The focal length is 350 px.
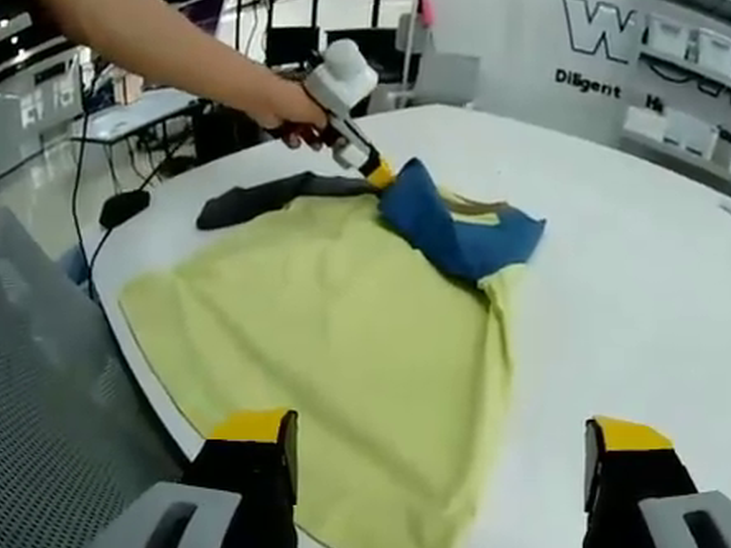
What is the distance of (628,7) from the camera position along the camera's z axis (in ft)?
4.507

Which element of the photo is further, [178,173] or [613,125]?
[178,173]

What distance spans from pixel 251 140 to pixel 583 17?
2.715m

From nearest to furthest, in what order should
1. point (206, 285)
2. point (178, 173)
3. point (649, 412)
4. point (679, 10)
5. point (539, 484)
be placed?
point (539, 484) → point (649, 412) → point (206, 285) → point (679, 10) → point (178, 173)

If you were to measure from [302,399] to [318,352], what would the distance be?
0.136 feet

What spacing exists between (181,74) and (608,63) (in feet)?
8.947

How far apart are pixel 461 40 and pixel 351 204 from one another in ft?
8.215

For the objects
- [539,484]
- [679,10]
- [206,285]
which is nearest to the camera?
[539,484]

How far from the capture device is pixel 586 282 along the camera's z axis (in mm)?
309

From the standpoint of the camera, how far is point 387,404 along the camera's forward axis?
21.4cm

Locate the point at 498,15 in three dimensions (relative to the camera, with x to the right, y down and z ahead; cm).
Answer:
(87.9, -191.0, 189.3)

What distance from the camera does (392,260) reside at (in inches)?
13.50

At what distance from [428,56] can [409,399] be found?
105.84 inches

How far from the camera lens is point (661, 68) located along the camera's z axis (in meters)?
1.443

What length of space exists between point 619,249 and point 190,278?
0.508m

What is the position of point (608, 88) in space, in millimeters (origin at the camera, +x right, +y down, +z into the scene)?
(1711, -1376, 1803)

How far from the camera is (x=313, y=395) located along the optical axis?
0.724 feet

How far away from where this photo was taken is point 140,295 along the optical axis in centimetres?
30.2

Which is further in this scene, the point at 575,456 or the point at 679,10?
the point at 679,10

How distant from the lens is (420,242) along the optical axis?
1.161 feet

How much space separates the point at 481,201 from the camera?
0.465 metres

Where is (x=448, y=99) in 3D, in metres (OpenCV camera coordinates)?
(0.571, -1.285, 2.270)
